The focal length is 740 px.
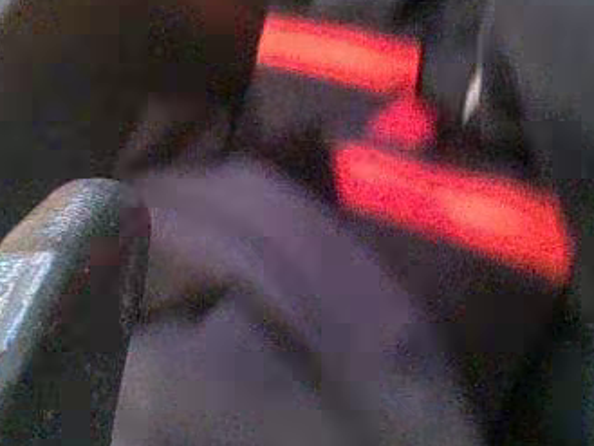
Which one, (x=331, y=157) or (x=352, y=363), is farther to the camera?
(x=331, y=157)

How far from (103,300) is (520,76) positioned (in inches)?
3.97

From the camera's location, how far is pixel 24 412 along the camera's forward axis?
0.216 ft

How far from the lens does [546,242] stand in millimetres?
190

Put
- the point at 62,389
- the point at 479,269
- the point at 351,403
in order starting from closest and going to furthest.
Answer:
the point at 62,389, the point at 351,403, the point at 479,269

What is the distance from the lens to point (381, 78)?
239mm

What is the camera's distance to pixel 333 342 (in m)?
0.154

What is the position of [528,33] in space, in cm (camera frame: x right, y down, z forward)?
(4.6, -3.8, 14.3)

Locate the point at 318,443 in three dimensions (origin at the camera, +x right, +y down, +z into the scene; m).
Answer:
(0.004, 0.041, 0.143)

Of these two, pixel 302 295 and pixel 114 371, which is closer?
pixel 114 371

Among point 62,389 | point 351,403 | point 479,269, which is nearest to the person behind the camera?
point 62,389

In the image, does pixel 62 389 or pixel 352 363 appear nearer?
pixel 62 389

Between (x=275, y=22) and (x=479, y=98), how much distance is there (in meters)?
0.084

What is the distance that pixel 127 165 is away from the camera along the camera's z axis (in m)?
0.262

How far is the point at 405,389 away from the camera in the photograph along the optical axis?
15.2 centimetres

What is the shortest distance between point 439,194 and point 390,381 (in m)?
0.069

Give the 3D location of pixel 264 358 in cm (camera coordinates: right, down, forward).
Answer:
(-0.6, 2.7, 15.1)

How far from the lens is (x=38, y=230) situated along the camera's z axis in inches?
3.25

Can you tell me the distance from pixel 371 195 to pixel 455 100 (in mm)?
44

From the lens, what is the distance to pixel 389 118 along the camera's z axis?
0.230 m

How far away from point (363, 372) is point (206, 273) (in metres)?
0.040

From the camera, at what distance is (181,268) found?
169 mm

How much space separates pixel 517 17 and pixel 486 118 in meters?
0.067
